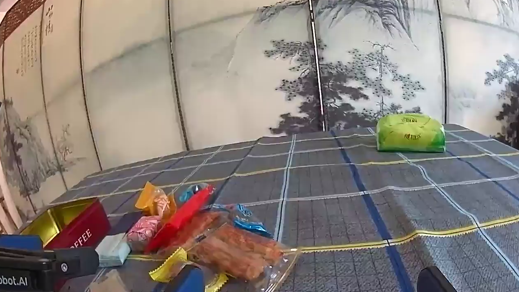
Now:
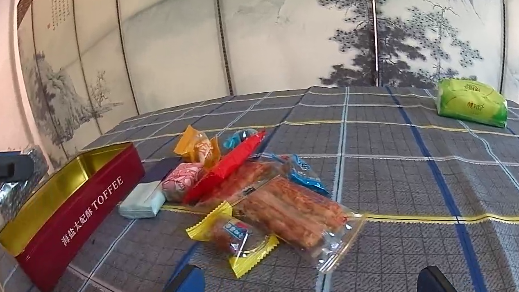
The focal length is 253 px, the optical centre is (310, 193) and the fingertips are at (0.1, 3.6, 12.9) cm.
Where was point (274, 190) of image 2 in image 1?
[221, 235]
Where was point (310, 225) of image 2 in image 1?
[252, 261]
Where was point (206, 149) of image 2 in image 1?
[164, 204]
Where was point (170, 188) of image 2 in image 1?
[134, 239]
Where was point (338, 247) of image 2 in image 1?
[277, 277]
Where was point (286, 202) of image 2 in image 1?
[232, 244]
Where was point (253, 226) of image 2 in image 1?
[205, 267]
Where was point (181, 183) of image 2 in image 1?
[143, 234]
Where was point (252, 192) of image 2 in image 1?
[203, 239]
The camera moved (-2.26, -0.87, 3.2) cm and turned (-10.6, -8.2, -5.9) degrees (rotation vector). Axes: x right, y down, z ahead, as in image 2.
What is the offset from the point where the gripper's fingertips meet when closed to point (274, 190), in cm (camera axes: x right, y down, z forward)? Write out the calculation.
Match in image 1: (221, 235)
Lens distortion: too large to triangulate
Depth by eye: about 20.5 cm
Right of the camera = (x - centre x) * depth / focal length = (274 - 310) * 20.5 / 253 = -2.9 cm
Down from the camera = (y - centre y) * depth / focal length = (190 - 193) * 20.5 / 253 = -0.2 cm
Offset = (right, down, depth) - fingertips = (-2.9, -0.2, 20.5) - (0.1, 3.6, 12.9) = (-3.0, -3.8, 7.6) cm
Between the fingers? no
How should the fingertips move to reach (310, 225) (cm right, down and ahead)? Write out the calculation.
Match in image 1: (252, 261)
Lens distortion: too large to triangulate
Depth by eye: about 17.3 cm
Right of the camera = (x - centre x) * depth / focal length = (310 - 310) * 17.3 / 253 = 0.0 cm
Down from the camera = (y - centre y) * depth / focal length = (225 - 193) * 17.3 / 253 = 2.2 cm
Offset = (right, down, depth) - fingertips = (0.0, 2.2, 17.3) - (0.1, 3.6, 12.9) = (-0.1, -1.4, 4.4) cm
Between the fingers? no
